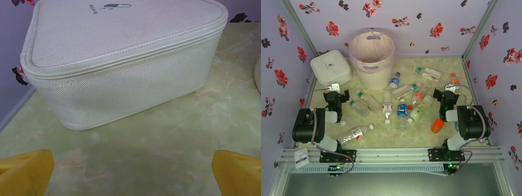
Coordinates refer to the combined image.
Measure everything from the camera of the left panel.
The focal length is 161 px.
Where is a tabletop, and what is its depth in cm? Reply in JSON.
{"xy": [171, 134], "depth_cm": 18.2}
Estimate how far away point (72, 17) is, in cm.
20.8
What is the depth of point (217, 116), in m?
0.191
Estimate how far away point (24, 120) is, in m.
0.222
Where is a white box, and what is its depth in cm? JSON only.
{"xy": [122, 61], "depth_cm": 14.7}
